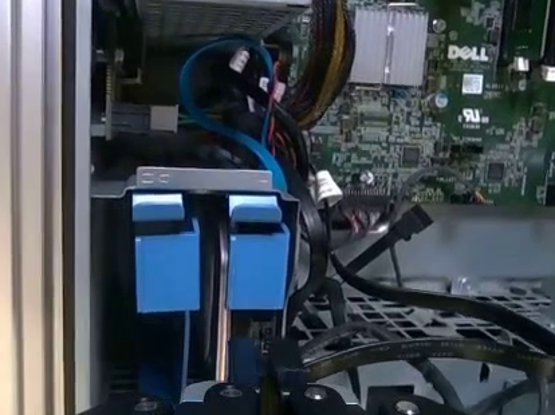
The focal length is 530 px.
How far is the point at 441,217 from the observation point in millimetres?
360

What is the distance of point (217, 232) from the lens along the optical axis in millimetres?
180

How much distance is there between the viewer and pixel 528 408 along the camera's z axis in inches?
10.30

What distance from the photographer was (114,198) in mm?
164

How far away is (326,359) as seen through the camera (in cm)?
18.6

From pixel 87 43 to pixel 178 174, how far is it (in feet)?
0.16

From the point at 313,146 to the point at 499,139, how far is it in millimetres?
121

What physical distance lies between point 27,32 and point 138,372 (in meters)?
0.20

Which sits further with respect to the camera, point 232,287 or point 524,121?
point 524,121

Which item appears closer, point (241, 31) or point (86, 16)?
point (86, 16)

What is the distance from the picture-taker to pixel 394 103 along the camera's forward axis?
0.32 m

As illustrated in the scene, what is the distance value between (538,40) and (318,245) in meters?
0.19

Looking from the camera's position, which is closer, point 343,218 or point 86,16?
point 86,16

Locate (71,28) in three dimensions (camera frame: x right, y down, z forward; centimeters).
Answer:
(-5.7, -4.9, 14.0)

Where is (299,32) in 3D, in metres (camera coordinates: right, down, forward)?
(0.011, -0.095, 0.287)

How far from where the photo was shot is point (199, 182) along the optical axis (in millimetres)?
170

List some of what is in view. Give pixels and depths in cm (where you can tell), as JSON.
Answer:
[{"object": "blue cable", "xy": [239, 138]}, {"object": "motherboard", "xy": [460, 97], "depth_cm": 33.3}, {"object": "disk", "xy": [260, 251], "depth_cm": 17.7}]

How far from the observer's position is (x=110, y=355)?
0.881ft
